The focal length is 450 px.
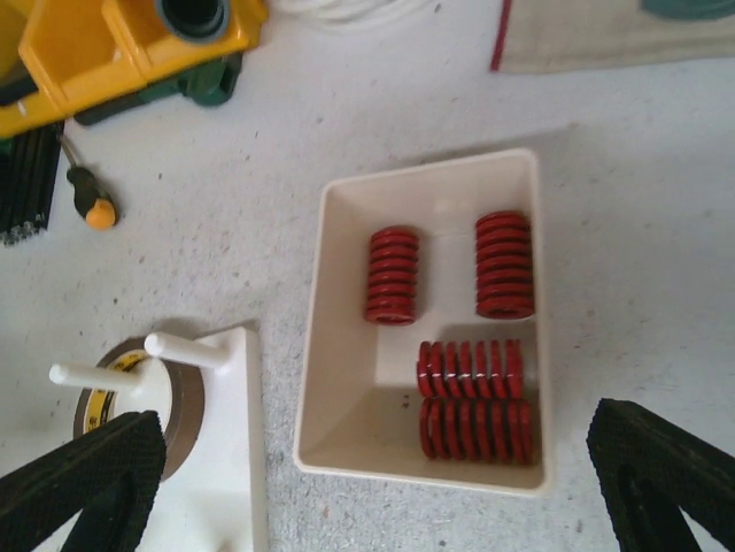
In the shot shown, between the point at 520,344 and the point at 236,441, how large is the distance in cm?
17.9

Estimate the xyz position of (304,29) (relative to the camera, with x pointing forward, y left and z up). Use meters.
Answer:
(0.401, 0.054, 0.221)

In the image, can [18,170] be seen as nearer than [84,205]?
No

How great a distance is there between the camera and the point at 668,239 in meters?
0.228

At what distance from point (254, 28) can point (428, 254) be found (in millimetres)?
291

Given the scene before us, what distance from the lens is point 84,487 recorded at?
0.072 metres

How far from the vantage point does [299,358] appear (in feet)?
0.958

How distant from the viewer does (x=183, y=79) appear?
42.0 centimetres

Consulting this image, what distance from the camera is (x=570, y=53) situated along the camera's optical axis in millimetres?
276

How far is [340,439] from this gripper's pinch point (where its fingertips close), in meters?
0.138

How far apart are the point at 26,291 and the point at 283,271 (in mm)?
302

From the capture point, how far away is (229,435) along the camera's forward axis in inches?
10.91

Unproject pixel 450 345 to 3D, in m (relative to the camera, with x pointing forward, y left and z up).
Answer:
(0.229, -0.044, -0.037)

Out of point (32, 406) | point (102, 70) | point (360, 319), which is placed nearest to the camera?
point (360, 319)

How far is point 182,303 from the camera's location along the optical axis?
35.0cm

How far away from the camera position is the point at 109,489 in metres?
0.081

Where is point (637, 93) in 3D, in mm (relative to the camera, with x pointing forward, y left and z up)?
(260, -161, 106)

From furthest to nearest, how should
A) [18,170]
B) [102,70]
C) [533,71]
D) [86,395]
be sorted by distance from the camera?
[18,170] > [102,70] > [86,395] > [533,71]

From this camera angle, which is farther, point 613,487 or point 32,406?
point 32,406

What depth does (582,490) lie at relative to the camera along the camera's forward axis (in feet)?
0.675

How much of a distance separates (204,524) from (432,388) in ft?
0.528

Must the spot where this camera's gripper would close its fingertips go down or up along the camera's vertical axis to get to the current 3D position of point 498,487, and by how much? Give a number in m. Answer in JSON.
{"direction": "down", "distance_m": 0.045}

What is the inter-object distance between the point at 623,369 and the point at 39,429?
43.4cm

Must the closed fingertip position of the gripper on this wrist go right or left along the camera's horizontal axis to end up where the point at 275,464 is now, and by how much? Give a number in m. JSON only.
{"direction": "left", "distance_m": 0.056}

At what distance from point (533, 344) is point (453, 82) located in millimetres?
193

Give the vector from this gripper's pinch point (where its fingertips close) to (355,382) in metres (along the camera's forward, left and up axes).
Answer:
(0.149, 0.006, -0.026)

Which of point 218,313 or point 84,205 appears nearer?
point 218,313
